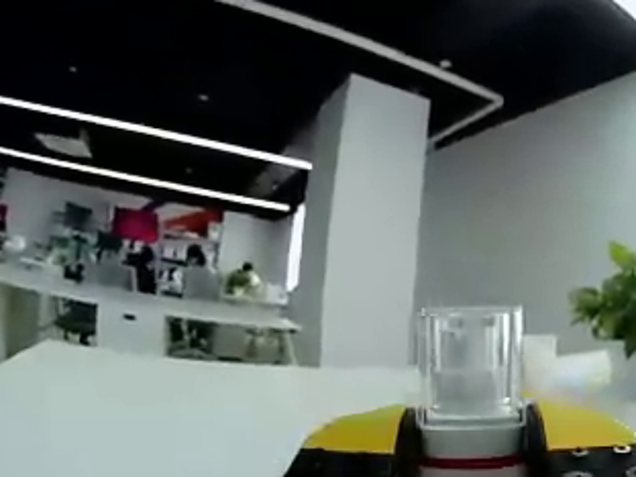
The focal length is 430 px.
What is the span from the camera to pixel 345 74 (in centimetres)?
330.3

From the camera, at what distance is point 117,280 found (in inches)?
139.38

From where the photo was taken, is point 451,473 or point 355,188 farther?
point 355,188

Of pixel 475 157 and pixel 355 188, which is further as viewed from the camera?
pixel 475 157

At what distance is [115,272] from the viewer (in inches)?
139.25

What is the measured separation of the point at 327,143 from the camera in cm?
332.2

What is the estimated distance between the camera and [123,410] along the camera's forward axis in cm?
58.4

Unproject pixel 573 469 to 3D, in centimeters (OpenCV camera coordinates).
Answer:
(4.6, 4.7, 6.5)

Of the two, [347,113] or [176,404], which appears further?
[347,113]

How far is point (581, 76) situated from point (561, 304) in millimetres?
1670

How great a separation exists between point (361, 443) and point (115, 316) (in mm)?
2403

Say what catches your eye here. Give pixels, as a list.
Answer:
- clear-capped bottle [469,461]

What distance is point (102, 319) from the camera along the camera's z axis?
2.135 m

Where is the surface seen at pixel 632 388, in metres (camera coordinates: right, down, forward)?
(0.673, 0.361, 0.737)

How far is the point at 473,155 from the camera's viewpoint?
3.668 meters

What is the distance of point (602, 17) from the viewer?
202.1 cm

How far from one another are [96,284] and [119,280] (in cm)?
44.5

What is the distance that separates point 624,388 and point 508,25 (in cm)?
248.2
